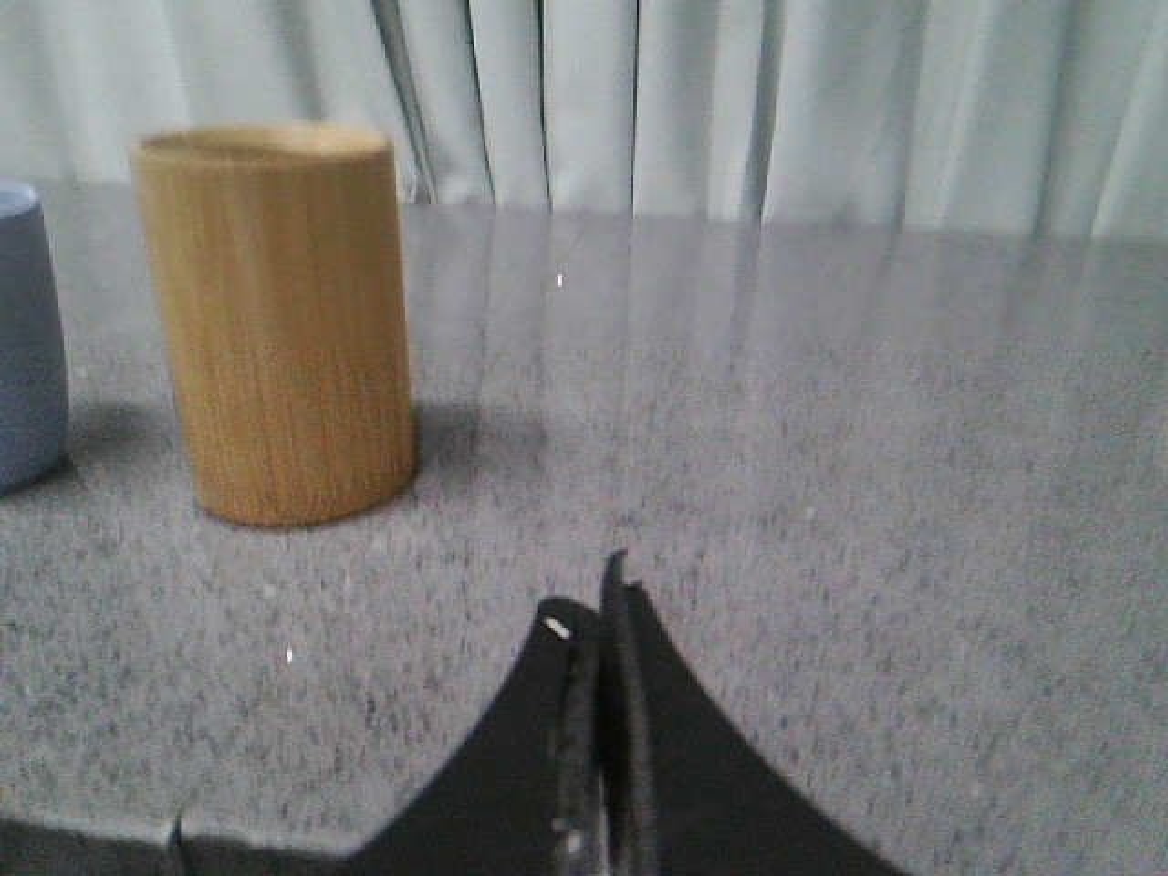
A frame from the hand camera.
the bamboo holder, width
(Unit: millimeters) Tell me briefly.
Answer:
About 75 mm.
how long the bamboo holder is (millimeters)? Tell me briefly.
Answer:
Around 143 mm long.
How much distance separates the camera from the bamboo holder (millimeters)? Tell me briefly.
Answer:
Depth: 266 mm.
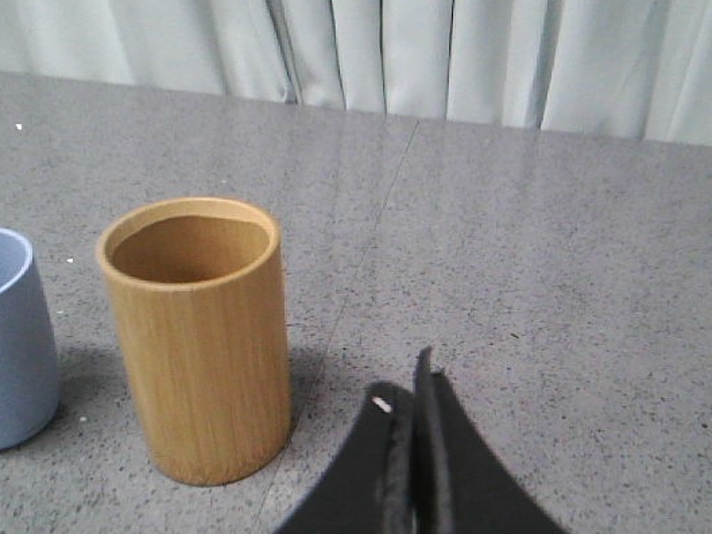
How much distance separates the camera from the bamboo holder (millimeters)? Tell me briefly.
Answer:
Depth: 355 mm.
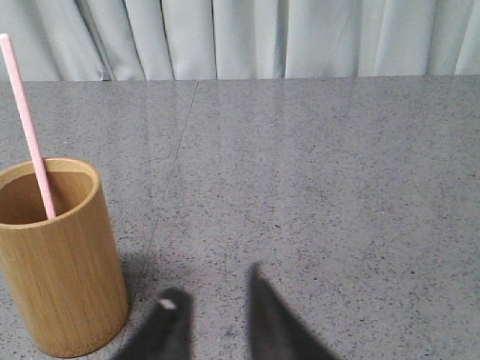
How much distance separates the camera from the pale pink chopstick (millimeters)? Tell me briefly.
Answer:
Depth: 320 mm.
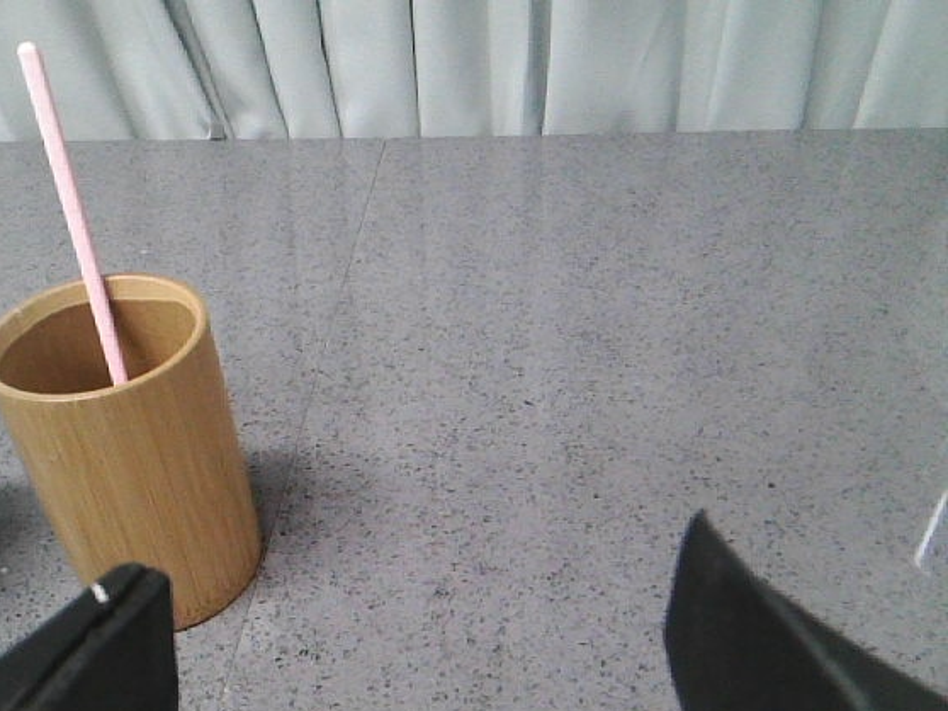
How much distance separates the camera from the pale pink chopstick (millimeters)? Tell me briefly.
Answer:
Depth: 308 mm.
